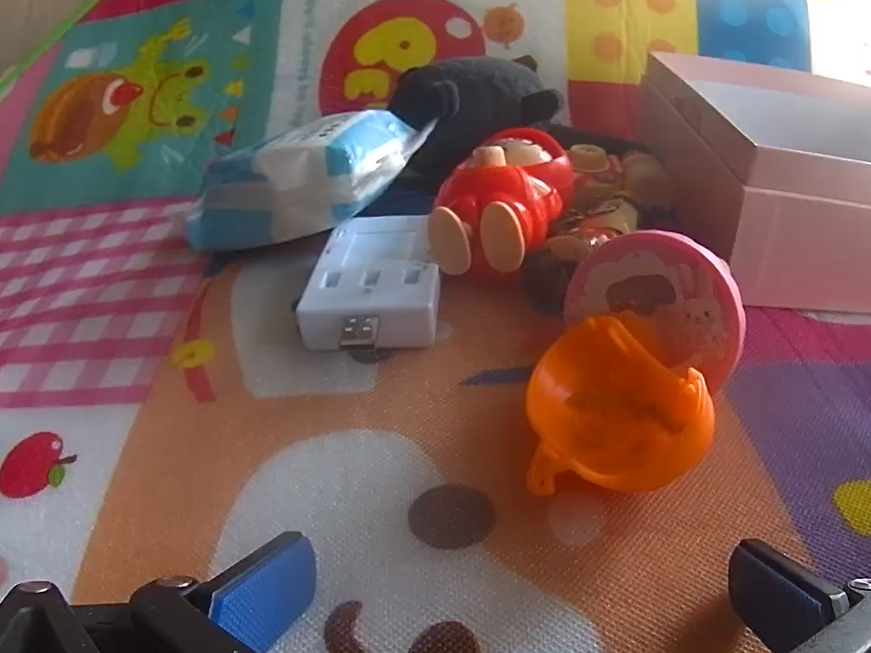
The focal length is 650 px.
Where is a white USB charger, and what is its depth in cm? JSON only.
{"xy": [372, 295], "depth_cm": 21.9}
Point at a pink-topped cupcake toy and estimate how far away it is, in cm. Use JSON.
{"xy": [657, 291], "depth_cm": 18.3}
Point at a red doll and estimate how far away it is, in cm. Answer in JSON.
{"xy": [501, 200], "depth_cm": 22.6}
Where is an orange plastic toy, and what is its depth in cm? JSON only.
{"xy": [618, 411], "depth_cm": 17.0}
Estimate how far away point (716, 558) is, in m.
0.159
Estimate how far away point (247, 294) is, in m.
0.253
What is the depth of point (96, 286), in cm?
26.0
